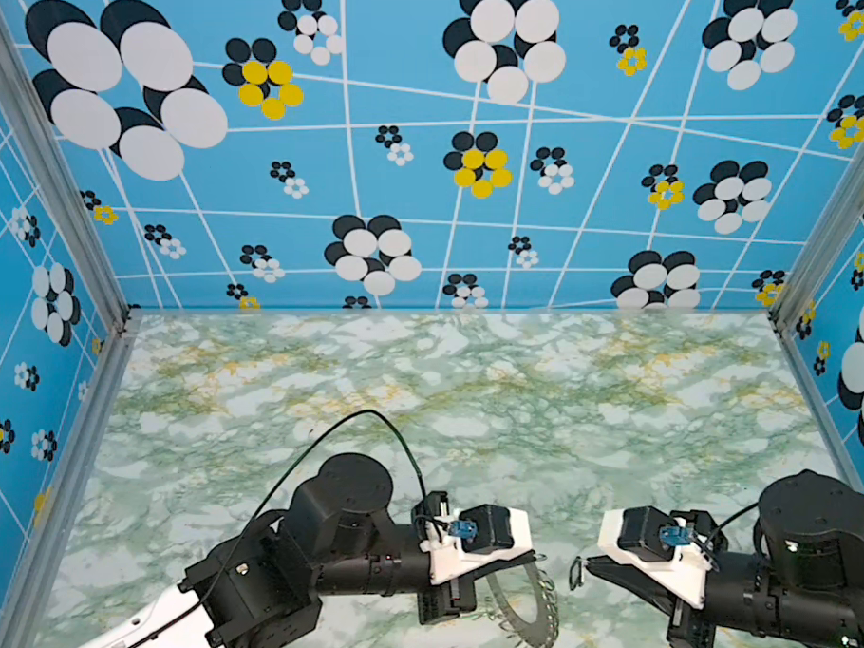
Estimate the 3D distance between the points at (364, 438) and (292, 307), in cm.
32.0
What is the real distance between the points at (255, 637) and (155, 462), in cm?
60.7
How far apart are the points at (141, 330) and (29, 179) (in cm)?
30.1
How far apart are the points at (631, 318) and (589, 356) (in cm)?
12.6
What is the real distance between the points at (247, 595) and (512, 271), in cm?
83.7
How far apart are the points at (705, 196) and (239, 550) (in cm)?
91.1
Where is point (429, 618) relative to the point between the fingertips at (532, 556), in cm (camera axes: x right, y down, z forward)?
-9.2, 4.0, -4.2
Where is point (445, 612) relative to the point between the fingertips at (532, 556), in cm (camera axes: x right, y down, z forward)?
-8.1, 2.5, -7.3
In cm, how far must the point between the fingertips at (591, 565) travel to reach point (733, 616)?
12.7
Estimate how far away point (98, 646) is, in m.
0.465
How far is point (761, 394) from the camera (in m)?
1.107
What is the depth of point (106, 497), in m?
0.998
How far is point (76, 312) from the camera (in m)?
1.145
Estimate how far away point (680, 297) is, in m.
1.242
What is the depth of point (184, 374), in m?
1.143
